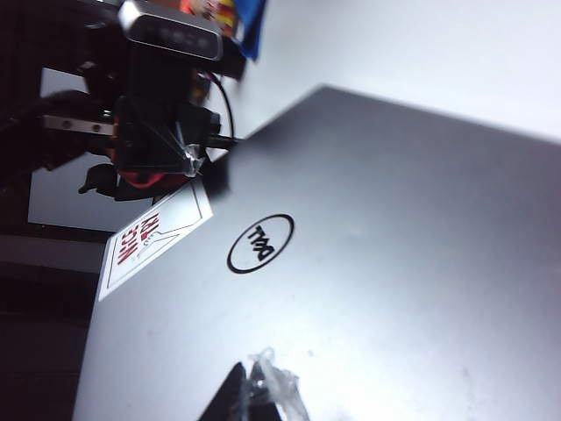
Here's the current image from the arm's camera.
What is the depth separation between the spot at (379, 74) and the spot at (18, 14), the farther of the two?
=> about 1.724 m
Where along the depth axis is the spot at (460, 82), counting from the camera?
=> about 0.220 m
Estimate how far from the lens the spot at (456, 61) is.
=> about 0.226 m
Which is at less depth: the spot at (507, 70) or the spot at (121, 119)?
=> the spot at (507, 70)
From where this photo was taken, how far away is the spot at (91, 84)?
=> about 0.378 m
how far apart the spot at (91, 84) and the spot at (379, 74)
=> about 0.265 m
